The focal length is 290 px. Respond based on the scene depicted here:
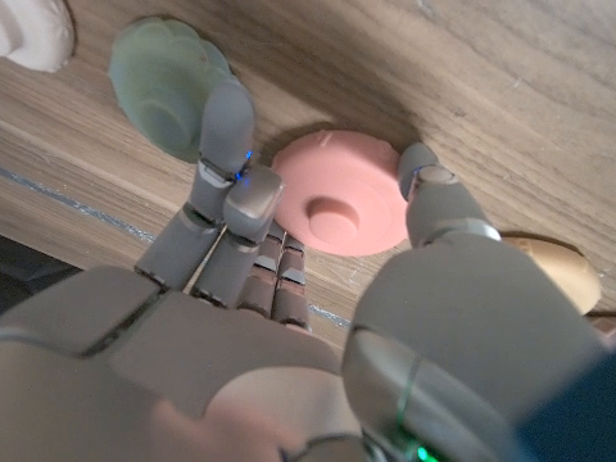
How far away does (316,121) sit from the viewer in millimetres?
136

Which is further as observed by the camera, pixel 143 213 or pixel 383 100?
pixel 143 213

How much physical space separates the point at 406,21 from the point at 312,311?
0.903ft

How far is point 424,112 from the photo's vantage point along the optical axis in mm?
125

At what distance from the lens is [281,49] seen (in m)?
0.116

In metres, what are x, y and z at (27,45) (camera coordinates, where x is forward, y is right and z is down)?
(0.112, -0.119, -0.073)

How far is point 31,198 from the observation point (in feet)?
0.916

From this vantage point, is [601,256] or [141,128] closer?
[141,128]

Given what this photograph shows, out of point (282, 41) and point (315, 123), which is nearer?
point (282, 41)

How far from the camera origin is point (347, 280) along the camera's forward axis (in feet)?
0.825

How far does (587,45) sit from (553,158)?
42mm

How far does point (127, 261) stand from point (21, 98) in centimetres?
22.9

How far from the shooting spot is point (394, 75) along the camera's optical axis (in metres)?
0.116

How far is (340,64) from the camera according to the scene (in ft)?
0.382

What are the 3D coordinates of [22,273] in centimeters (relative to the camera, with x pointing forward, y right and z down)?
(41.5, -46.4, 6.4)

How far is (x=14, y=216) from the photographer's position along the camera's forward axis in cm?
33.5

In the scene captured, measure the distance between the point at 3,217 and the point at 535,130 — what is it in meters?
0.555
